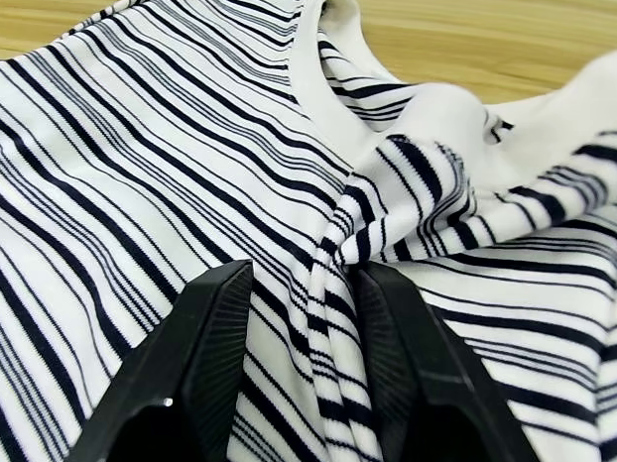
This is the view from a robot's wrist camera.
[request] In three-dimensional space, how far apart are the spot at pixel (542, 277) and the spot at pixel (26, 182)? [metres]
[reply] 0.188 metres
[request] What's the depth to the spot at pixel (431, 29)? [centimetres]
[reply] 17.3 centimetres
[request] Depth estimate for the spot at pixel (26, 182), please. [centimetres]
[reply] 12.2 centimetres
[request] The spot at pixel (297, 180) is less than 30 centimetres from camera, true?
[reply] yes
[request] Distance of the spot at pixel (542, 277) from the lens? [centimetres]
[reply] 8.6 centimetres
